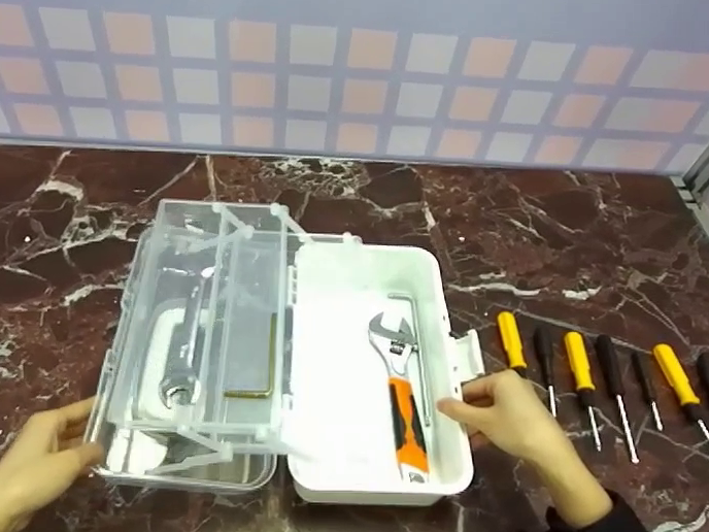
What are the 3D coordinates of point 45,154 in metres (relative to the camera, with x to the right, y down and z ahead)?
(-0.435, -0.158, 0.735)

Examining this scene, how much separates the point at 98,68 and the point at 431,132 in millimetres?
477

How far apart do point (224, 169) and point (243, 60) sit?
0.480ft

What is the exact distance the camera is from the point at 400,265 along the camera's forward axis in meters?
0.627

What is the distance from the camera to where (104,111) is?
0.758 m

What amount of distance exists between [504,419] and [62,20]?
68.4cm

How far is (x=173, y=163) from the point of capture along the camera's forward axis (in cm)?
75.3

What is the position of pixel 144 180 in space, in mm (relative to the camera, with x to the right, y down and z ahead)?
(-288, -118, 725)

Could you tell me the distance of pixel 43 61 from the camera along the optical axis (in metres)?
0.692

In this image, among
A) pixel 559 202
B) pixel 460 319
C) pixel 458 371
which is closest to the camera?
pixel 458 371

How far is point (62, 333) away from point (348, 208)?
0.390m

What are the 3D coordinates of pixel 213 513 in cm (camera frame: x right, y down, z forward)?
(-12.7, 22.4, 47.3)

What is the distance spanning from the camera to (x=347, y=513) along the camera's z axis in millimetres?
492

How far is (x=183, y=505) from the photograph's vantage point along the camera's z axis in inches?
18.54

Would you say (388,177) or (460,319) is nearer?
(460,319)

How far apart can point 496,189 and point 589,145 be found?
0.176 m

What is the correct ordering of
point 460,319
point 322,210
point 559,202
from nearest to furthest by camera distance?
1. point 460,319
2. point 322,210
3. point 559,202

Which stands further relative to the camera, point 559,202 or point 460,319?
point 559,202

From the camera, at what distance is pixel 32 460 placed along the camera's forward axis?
1.150 ft

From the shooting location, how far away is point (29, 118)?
2.467ft

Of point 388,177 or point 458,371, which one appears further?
point 388,177

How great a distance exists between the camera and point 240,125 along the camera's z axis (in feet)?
2.608

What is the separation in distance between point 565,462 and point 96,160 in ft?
2.221
